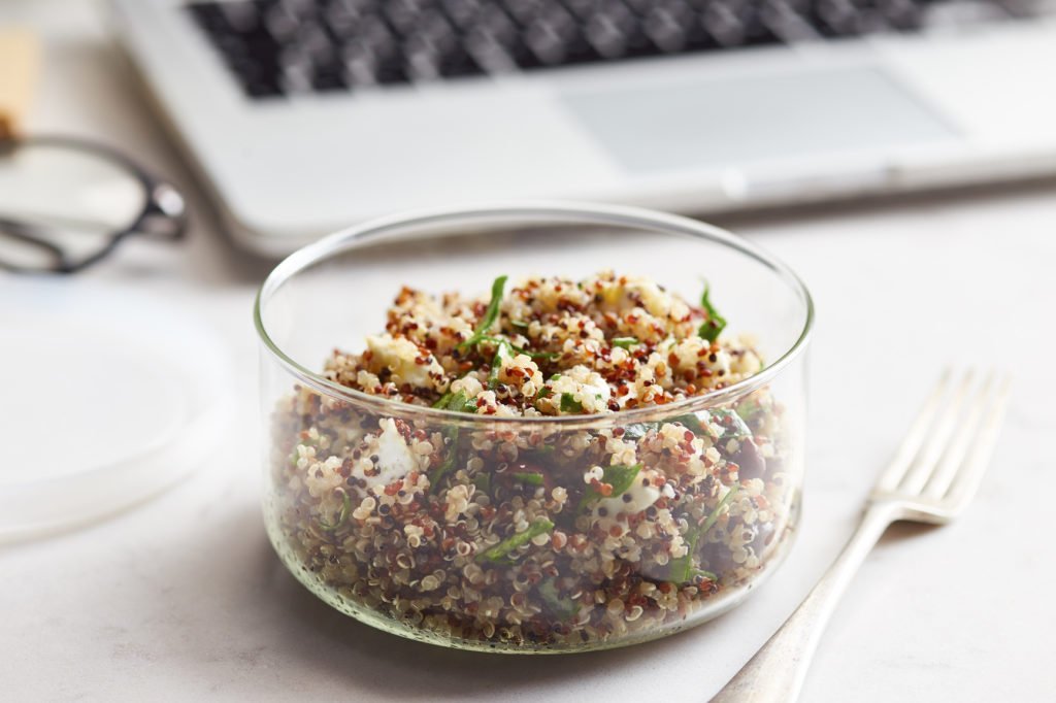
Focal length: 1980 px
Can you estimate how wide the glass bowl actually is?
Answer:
approximately 12.3cm
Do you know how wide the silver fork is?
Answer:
approximately 2.2cm
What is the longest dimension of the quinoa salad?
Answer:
approximately 12.0cm
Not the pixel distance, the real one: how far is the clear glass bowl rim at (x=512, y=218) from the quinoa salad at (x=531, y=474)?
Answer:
approximately 11.8cm
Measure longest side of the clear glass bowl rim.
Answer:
approximately 14.7cm
